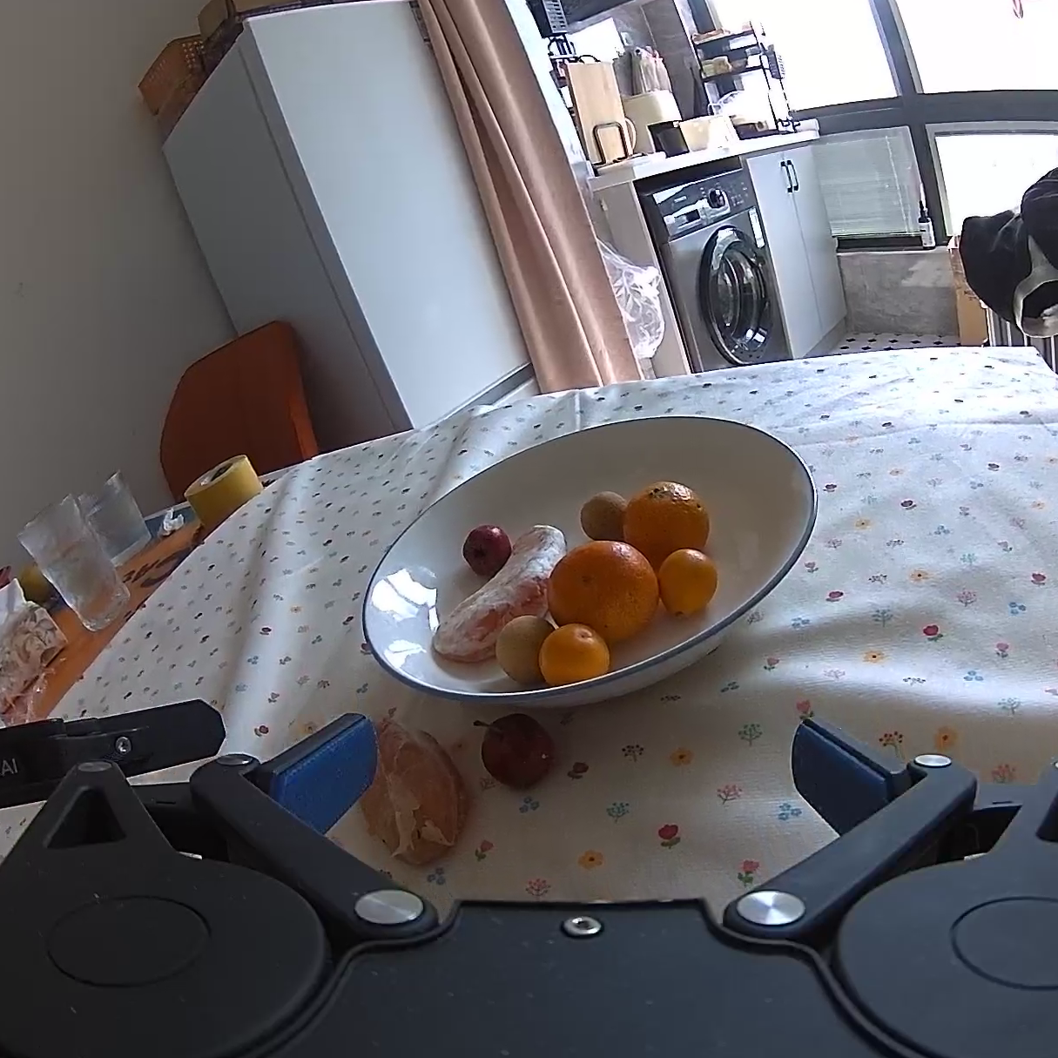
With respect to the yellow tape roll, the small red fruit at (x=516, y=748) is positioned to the right in the frame.
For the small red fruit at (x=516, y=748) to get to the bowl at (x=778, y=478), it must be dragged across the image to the right.
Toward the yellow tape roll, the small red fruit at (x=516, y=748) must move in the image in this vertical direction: up.
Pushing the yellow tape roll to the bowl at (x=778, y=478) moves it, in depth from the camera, closer
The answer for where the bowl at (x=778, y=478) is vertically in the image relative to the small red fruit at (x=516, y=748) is up.
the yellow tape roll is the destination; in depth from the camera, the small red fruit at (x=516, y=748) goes farther
